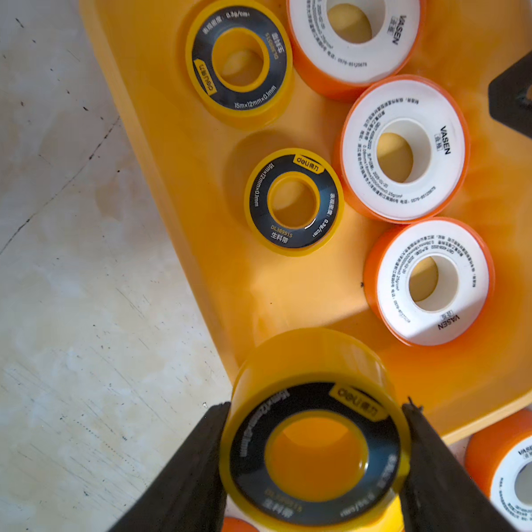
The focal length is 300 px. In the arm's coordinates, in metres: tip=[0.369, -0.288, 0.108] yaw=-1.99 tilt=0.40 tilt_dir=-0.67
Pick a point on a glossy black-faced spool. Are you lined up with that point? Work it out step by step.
Glossy black-faced spool: at (308, 364)
Spot straight below the gripper: (308, 426)
Error right in the image: about -0.002 m
Error up in the image: about 0.026 m
Image right, in the arm's axes = (cos(yaw), sin(yaw)) = (cos(-1.99), sin(-1.99)) = (-0.407, -0.913)
Image up, in the arm's axes = (-sin(yaw), cos(yaw)) = (0.913, -0.407)
Move = error right * image right + error up * image up = -0.002 * (-0.407, -0.913) + 0.026 * (0.913, -0.407) = (0.025, -0.009) m
Goal = tip + move = (0.369, -0.288) + (0.025, -0.009) = (0.394, -0.297) m
Length of the move = sqrt(0.025^2 + (-0.009)^2) = 0.027 m
Lined up (within 0.02 m)? 0.027 >= 0.02, so no
